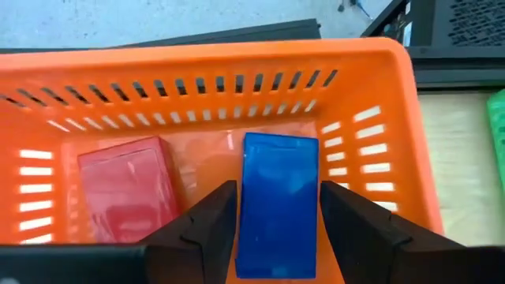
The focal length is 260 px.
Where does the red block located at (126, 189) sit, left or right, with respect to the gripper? left
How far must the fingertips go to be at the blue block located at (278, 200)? about 0.4 in
